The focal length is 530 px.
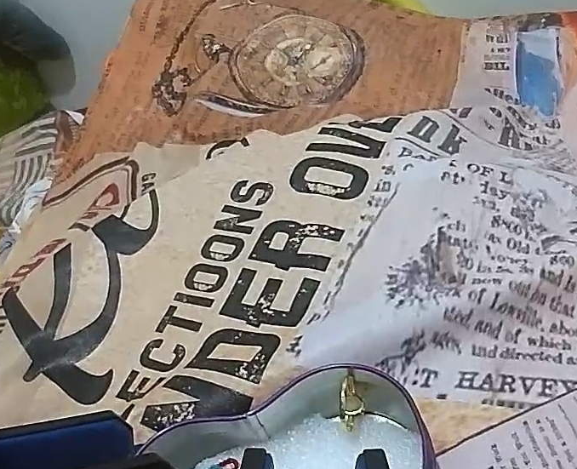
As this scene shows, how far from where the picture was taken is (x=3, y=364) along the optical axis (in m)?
0.228

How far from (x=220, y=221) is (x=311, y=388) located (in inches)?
5.12

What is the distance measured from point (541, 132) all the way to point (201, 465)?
0.366 meters

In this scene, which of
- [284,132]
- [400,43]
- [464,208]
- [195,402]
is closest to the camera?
[195,402]

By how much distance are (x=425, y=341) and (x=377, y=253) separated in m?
0.051

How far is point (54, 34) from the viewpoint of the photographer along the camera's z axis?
4.828 ft

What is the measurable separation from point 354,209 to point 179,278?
94mm

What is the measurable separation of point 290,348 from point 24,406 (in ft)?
0.419

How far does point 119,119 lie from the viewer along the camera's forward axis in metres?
0.525

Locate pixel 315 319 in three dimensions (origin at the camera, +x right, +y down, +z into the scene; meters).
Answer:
(0.011, 0.035, 0.218)

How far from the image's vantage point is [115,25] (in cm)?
145.9

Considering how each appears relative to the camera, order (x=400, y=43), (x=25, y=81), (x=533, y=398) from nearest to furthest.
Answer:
1. (x=533, y=398)
2. (x=400, y=43)
3. (x=25, y=81)

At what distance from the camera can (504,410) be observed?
0.170m

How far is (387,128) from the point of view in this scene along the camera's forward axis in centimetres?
30.6

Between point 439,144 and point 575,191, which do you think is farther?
point 439,144

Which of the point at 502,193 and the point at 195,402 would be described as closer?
the point at 195,402

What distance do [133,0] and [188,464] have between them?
1511 millimetres

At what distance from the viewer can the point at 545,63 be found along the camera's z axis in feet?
1.645

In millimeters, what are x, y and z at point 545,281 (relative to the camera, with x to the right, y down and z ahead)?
(110, 17, 207)

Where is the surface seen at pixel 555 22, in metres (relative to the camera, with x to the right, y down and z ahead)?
(0.334, -0.291, 0.580)

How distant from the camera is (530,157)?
32.5cm

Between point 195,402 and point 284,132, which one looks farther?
point 284,132

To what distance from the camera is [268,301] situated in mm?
235
